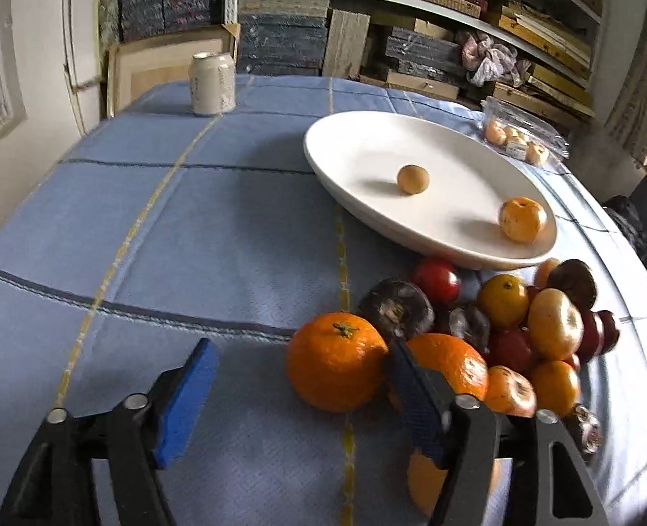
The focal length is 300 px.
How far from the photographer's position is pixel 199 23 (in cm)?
95.2

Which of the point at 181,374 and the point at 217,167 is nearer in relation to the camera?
the point at 181,374

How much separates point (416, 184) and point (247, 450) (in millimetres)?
230

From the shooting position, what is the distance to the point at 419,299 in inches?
6.26

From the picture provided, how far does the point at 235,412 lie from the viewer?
0.125m

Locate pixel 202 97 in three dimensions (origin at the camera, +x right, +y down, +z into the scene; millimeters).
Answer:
(-160, -226, 336)

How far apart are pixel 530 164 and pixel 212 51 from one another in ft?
4.011

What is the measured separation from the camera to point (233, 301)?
0.169 meters

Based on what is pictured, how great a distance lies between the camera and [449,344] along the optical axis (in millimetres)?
117

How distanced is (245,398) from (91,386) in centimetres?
8.8

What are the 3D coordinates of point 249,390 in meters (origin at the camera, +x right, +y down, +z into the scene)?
(-0.036, 0.063, 0.134)

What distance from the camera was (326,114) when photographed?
40.0 cm

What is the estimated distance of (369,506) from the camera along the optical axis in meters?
0.101

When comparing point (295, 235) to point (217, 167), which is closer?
point (295, 235)

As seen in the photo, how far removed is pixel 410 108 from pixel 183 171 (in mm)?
429

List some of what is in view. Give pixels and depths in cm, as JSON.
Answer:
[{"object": "yellow-orange fruit", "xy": [522, 219], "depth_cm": 20.7}, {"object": "big orange", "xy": [336, 362], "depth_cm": 11.3}, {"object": "small brown fruit", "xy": [413, 179], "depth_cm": 24.1}, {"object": "white dish", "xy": [350, 149], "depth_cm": 29.4}, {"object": "can", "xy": [213, 83], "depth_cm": 32.4}]

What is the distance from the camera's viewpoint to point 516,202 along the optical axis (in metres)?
0.217

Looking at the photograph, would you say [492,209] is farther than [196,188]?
Yes
